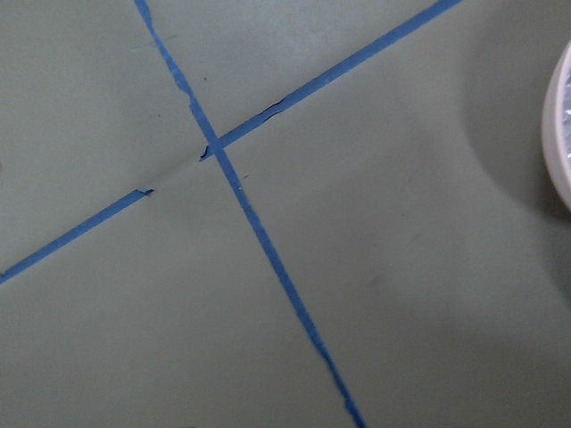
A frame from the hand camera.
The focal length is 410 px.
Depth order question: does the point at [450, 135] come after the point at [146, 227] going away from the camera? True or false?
false
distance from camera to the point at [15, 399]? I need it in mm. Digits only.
422
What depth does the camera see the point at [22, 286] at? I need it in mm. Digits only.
414
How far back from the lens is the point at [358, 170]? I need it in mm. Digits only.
349
